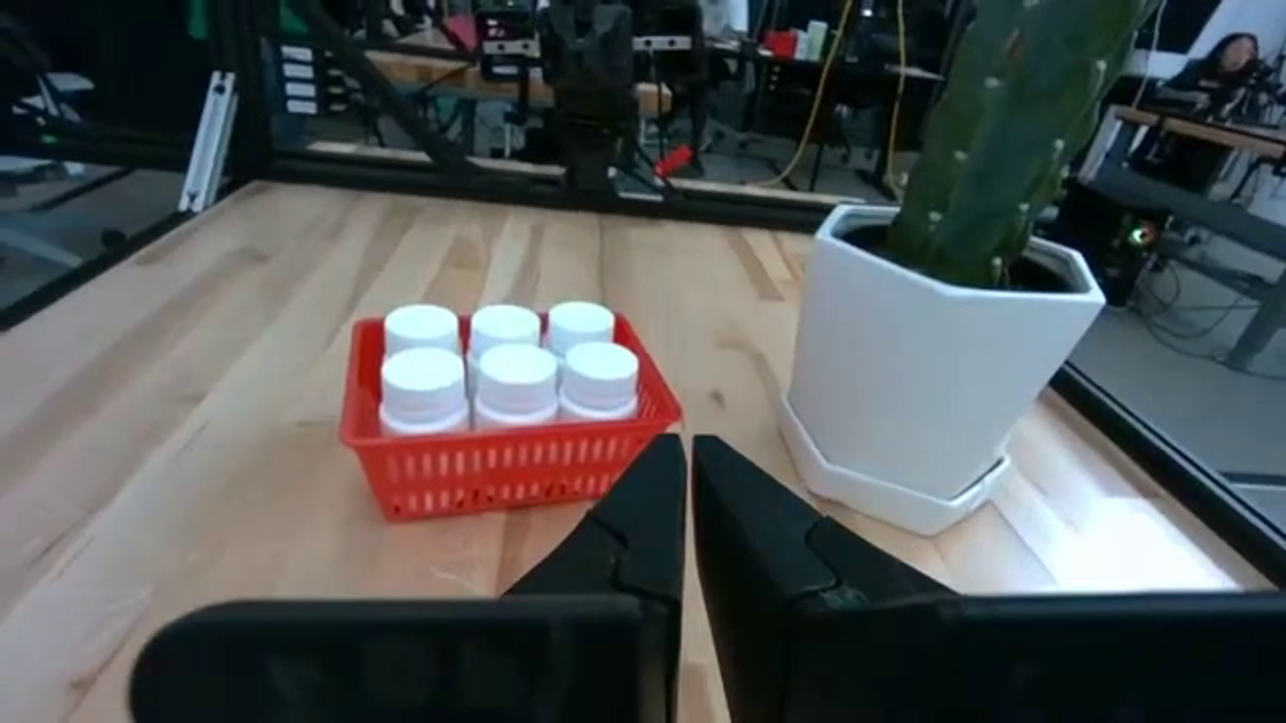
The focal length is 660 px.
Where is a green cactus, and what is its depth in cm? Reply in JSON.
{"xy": [1041, 53], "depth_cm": 26.3}
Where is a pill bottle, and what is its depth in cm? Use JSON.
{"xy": [599, 370], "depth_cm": 31.1}
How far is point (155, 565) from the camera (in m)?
0.272
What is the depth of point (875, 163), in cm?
387.1
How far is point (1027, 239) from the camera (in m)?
0.316
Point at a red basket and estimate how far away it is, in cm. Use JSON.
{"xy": [537, 464], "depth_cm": 30.8}
